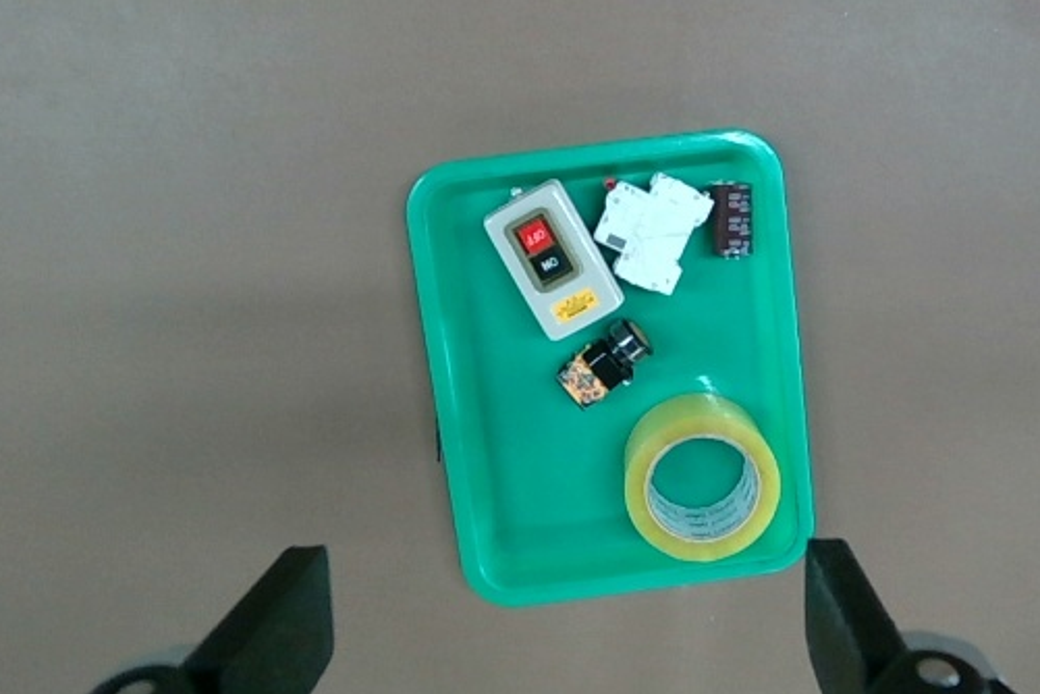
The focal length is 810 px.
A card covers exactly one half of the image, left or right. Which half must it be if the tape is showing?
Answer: Left.
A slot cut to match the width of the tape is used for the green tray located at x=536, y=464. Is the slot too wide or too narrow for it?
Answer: Too narrow.
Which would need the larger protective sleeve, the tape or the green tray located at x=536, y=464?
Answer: The green tray.
